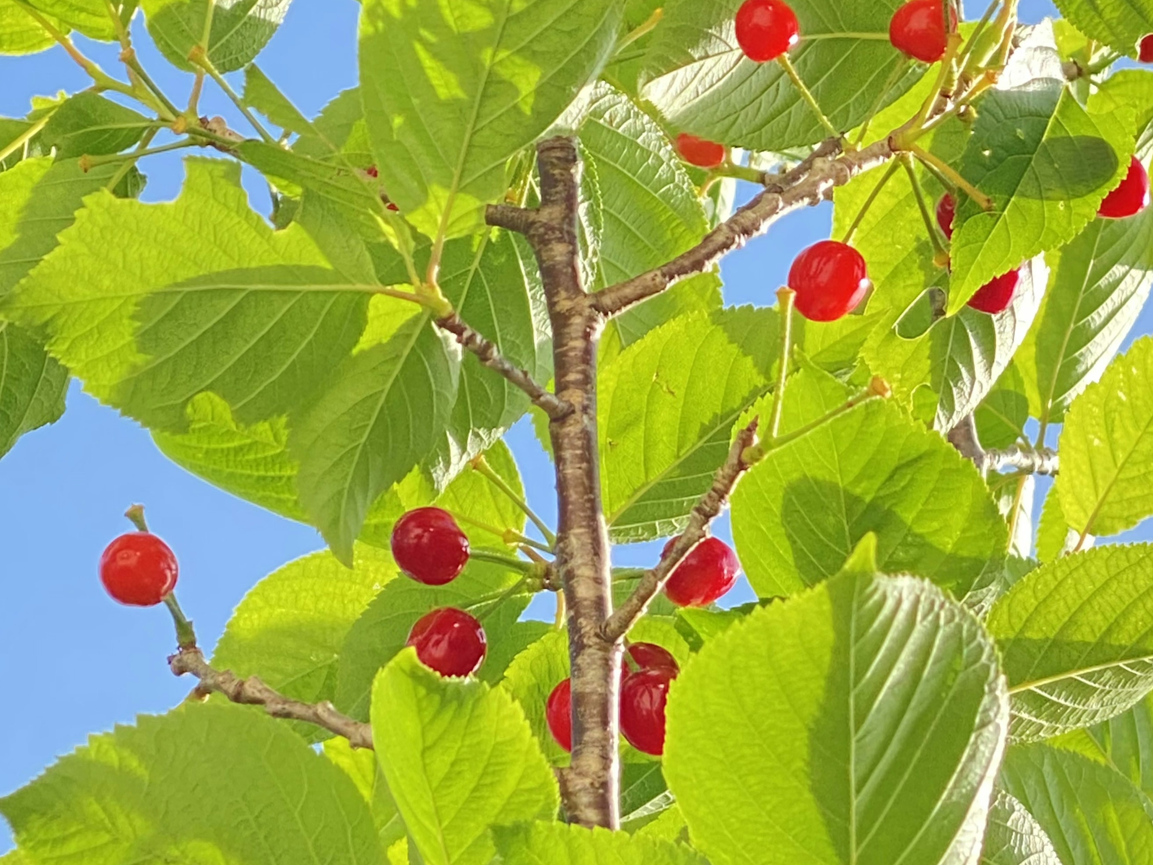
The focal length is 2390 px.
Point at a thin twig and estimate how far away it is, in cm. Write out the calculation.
Location: (688, 534)
Endpoints: (609, 640), (757, 417)
Size in the image = sqrt((757 - 609)^2 + (640 - 417)^2) = 268 px
Real size ≈ 5.8 cm
Distance = focal length * real size / size in the image = 2390 * 5.8 / 268 = 51.7 cm
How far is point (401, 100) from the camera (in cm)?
53.6
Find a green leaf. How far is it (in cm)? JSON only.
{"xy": [481, 36], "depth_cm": 52.7}
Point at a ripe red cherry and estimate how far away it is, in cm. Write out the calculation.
Location: (828, 280)
Endpoints: (811, 319), (844, 244)
Size in the image = sqrt((844 - 811)^2 + (319 - 244)^2) = 82 px
Real size ≈ 2.1 cm
Distance = focal length * real size / size in the image = 2390 * 2.1 / 82 = 61.2 cm
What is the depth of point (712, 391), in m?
0.62
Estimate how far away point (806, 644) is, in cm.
41.0
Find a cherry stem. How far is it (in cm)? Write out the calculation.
Location: (783, 356)
Endpoints: (772, 439), (788, 287)
Size in the image = sqrt((788 - 772)^2 + (439 - 287)^2) = 153 px
Real size ≈ 3.6 cm
Distance = focal length * real size / size in the image = 2390 * 3.6 / 153 = 56.2 cm
